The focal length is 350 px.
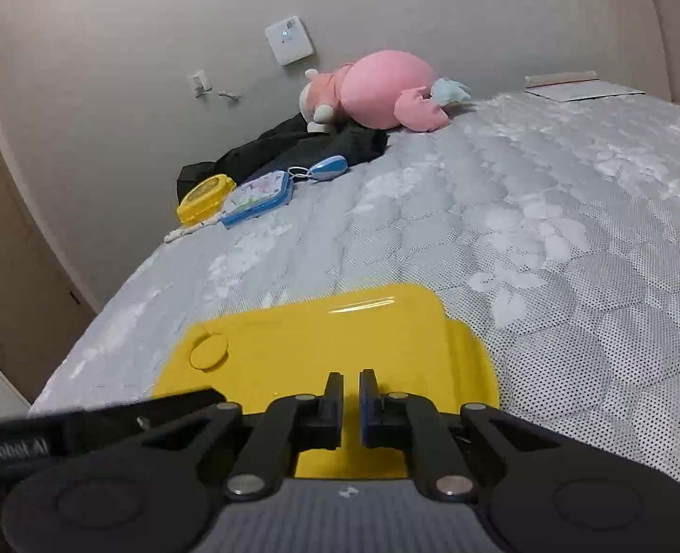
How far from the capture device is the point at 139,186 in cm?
143.7

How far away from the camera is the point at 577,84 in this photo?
2.632ft

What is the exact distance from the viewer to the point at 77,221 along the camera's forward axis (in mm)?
1607

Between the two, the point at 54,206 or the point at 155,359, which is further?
the point at 54,206

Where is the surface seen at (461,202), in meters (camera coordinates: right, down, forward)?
(0.150, -0.093, 0.419)

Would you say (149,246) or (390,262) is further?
(149,246)

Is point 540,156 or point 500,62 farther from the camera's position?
point 500,62

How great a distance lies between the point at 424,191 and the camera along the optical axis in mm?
484

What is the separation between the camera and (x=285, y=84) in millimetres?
1111

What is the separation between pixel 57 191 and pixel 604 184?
229.8 cm

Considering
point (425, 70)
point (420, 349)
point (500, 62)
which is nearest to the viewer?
point (420, 349)

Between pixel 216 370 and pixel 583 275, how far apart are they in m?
0.287

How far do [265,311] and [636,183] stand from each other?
440 millimetres

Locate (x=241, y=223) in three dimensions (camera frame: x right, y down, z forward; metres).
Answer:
(-0.192, -0.106, 0.673)

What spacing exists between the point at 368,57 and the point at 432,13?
0.335 metres

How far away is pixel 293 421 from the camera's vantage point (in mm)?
81

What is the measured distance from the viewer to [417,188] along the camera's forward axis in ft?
1.644

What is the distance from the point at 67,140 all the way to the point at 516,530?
2.076 m

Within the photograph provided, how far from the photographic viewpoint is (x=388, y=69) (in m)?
0.789

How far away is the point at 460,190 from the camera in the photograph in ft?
1.459

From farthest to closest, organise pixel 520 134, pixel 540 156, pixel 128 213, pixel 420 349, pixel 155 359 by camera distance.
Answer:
pixel 128 213 → pixel 520 134 → pixel 540 156 → pixel 155 359 → pixel 420 349

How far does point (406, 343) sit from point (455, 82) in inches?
34.20

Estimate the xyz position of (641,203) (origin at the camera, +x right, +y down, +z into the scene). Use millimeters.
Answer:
(329, -87, 280)
